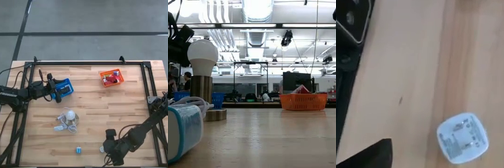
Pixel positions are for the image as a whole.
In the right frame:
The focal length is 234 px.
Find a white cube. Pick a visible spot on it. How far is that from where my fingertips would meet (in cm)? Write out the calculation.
Where the fingertips would meet: at (468, 152), depth ≈ 10.9 cm
White cube: at (463, 137), depth ≈ 14.8 cm
Forward = object depth − fingertip depth = 14.8 − 10.9 = 3.9 cm
Right of the fingertips ≈ 0.1 cm
Down from the fingertips ≈ -0.3 cm
Total distance = √(forward² + right² + down²) = √(3.9² + 0.1² + (-0.3)²) = 3.9 cm
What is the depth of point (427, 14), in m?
0.204
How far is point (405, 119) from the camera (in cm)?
18.5
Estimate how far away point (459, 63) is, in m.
0.193
